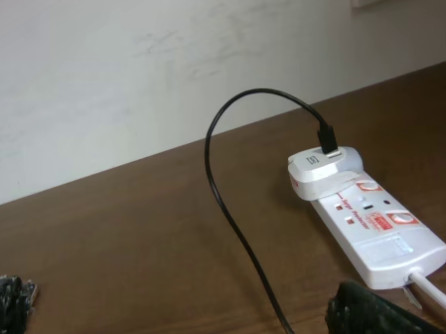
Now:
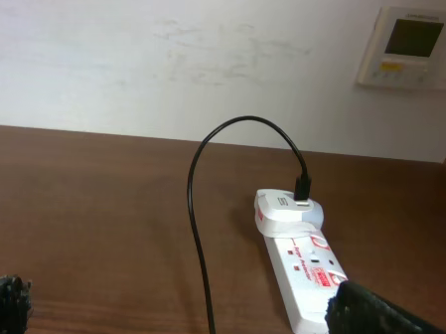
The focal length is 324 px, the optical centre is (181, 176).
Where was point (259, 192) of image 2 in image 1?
[289, 159]
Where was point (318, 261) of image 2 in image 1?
[372, 206]
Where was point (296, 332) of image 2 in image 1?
[372, 287]
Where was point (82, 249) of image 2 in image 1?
[140, 275]
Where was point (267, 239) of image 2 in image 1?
[313, 202]
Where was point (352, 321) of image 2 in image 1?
on the gripper
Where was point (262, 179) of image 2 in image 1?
[291, 145]
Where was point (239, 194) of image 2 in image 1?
[274, 168]
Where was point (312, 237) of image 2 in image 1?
[358, 183]
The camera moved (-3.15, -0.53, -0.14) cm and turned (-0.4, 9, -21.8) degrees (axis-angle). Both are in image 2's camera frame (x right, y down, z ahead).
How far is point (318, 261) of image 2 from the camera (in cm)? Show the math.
In image 1: (372, 206)
Lens distortion: small
With the camera's turn undone = (372, 206) rotated by (0.4, -9, 21.8) degrees = (288, 256)
Disparity in x = 288 - 318 = -30 px
Pixels from centre = 288 - 181 = 107 px
Depth = (focal length * move right - pixels from centre * move ahead) / disparity = (324 * (-3.15) - 107 * (-0.14)) / (-30) = (-1020.6 - (-14.98)) / (-30) = -1005.62 / (-30) = 33.5 cm
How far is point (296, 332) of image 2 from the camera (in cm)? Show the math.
In image 1: (372, 287)
Lens distortion: small
With the camera's turn undone = (372, 287) rotated by (0.4, -9, 21.8) degrees = (260, 327)
Disparity in x = 260 - 296 = -36 px
Pixels from centre = 260 - 181 = 79 px
Depth = (focal length * move right - pixels from centre * move ahead) / disparity = (324 * (-3.15) - 79 * (-0.14)) / (-36) = (-1020.6 - (-11.06)) / (-36) = -1009.54 / (-36) = 28.0 cm
